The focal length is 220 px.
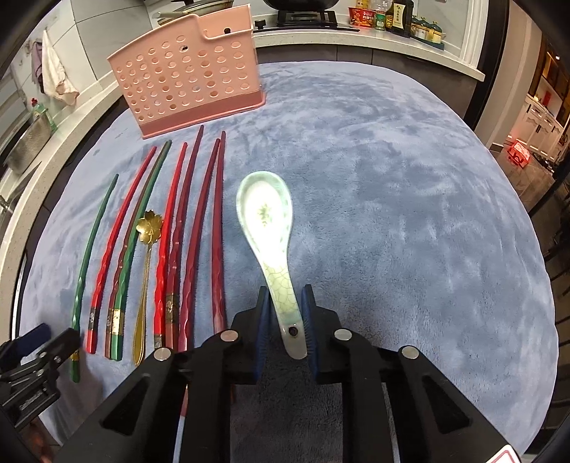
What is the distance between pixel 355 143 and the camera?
0.599 ft

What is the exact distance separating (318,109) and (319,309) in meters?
0.217

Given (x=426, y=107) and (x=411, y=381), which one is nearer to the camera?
(x=411, y=381)

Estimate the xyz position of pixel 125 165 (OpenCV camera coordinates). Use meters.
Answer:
(-0.207, -0.096, 0.218)

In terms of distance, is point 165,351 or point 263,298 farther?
point 263,298

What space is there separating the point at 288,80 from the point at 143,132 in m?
0.231

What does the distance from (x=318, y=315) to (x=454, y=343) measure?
3.78 inches

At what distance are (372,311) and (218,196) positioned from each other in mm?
137

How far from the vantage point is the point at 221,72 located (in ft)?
0.621

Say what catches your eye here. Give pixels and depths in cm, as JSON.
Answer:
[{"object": "pink perforated holder", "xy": [188, 78], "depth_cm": 18.5}, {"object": "pale ceramic spoon", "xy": [265, 213], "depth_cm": 14.7}]

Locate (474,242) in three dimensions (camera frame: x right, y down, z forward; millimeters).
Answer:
(146, 3, 125)

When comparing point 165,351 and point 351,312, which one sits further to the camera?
point 351,312

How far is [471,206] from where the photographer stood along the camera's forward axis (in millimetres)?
140

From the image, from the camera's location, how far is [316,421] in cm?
8.7

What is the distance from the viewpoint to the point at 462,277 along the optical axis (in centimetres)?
11.5

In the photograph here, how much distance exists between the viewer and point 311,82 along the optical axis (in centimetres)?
26.8

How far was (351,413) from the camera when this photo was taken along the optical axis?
4.6 cm

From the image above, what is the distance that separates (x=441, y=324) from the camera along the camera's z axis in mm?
104
